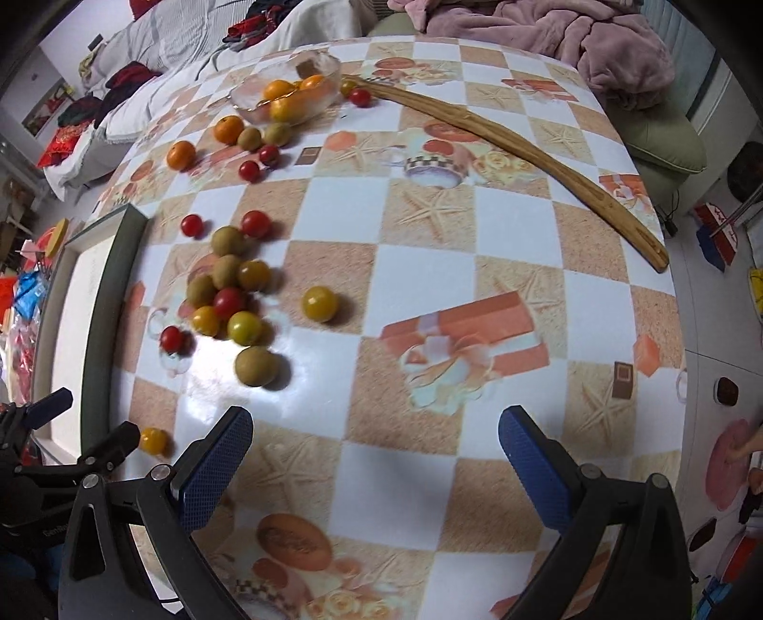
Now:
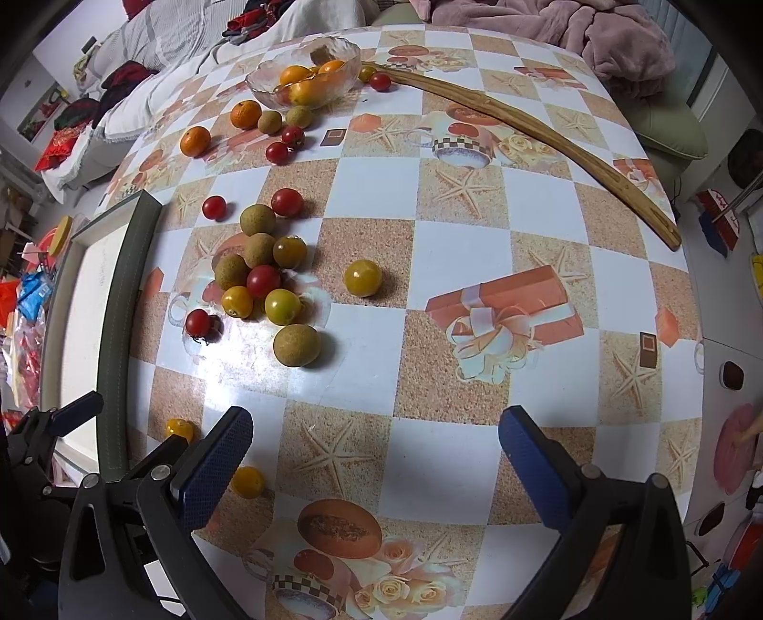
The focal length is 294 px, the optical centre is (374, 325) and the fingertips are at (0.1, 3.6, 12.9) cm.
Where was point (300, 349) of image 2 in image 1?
[256, 372]
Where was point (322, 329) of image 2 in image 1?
[280, 353]
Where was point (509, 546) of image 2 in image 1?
[459, 573]
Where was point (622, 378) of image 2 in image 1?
[590, 411]
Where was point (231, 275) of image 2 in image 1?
[201, 296]
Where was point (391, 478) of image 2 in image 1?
[341, 499]
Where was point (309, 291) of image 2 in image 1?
[271, 313]
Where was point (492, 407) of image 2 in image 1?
[444, 437]
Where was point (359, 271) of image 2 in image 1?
[315, 297]
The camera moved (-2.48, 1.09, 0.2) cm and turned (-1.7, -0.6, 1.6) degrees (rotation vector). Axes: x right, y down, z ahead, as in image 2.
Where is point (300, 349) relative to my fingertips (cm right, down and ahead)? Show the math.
Same point in image 1: (256, 372)
Lens distortion: too large to triangulate
Depth by eye ~ 15.8 cm
Right of the camera = (x - centre x) * depth / focal length = (300 - 374) * 15.8 / 294 = -4.0 cm
Down from the camera = (y - centre y) * depth / focal length = (349 - 325) * 15.8 / 294 = 1.3 cm
Offset = (right, down, depth) - fingertips = (-4.0, 1.3, 15.8) - (0.1, 3.6, 12.9) = (-4.1, -2.3, 2.9) cm
Is that point where the fingertips would close? no
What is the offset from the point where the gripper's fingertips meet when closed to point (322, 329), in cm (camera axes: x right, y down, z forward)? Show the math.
Same point in image 1: (280, 353)
Lens distortion: small
With the camera's turn undone = (280, 353) rotated by (1.7, 0.6, -1.6) degrees = (284, 347)
Disparity in x = 284 - 322 = -38 px
Pixels from centre = 284 - 374 = -90 px
Depth = (focal length * move right - pixels from centre * move ahead) / disparity = (294 * (-2.48) - (-90) * 0.2) / (-38) = (-729.12 - (-18)) / (-38) = -711.12 / (-38) = 18.7 cm
Right of the camera = (x - centre x) * depth / focal length = (322 - 374) * 18.7 / 294 = -3.3 cm
Down from the camera = (y - centre y) * depth / focal length = (329 - 325) * 18.7 / 294 = 0.3 cm
Offset = (right, down, depth) - fingertips = (-3.3, 0.3, 18.7) - (0.1, 3.6, 12.9) = (-3.4, -3.3, 5.8) cm
Is that point where the fingertips would close? no
